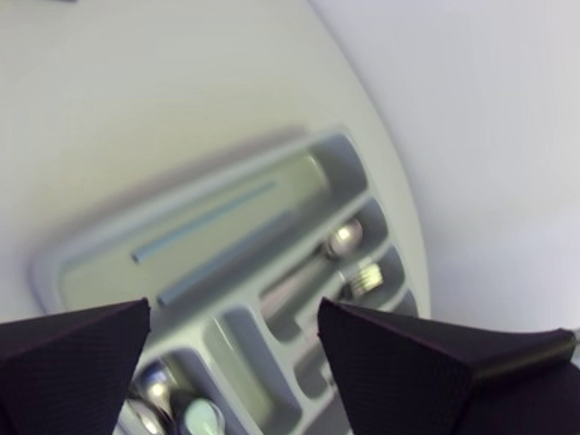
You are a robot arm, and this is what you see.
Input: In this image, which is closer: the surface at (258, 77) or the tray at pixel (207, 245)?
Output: The tray at pixel (207, 245) is the nearer one.
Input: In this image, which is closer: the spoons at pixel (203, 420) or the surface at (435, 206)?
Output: The spoons at pixel (203, 420) is the nearer one.
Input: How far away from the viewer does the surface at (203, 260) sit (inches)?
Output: Looks like 10.7in.
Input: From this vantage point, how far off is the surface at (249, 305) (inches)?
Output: Looks like 9.4in.
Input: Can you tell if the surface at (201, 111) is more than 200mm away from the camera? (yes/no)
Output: Yes
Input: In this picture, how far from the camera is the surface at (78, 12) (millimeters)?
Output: Close to 236mm.
